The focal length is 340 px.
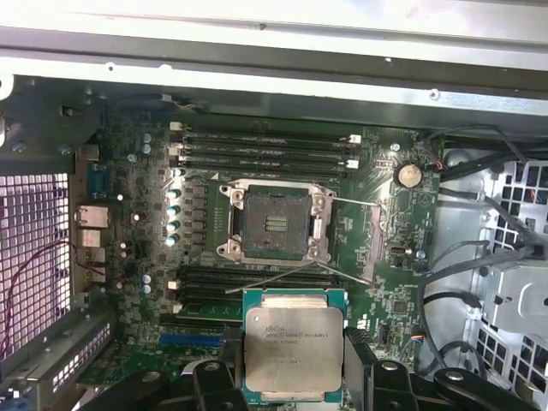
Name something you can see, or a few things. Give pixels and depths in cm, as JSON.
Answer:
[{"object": "cpu", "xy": [293, 343], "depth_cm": 15.0}, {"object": "socket", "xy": [274, 224], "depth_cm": 30.5}]

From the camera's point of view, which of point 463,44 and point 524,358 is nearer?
point 524,358

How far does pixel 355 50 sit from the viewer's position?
0.312m

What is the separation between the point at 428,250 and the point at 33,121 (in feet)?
1.036

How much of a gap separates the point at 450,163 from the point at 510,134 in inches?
2.06

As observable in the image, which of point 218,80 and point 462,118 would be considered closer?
point 218,80

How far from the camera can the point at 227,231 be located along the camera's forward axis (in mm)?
307

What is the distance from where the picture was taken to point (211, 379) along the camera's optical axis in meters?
0.101

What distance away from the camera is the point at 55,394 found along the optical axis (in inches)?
8.85

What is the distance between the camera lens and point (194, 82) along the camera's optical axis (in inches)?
5.71

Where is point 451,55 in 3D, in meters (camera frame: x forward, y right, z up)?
(0.311, 0.166, 0.144)

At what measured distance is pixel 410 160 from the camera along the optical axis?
30.0 centimetres

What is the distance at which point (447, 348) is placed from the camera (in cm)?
31.5

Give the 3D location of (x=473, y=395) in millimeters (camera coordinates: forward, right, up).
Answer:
(96, 58, -53)

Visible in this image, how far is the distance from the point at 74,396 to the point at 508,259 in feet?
1.088

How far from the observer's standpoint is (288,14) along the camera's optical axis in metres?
0.308

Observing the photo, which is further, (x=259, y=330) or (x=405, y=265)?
(x=405, y=265)

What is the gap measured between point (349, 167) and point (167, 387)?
22.7 centimetres
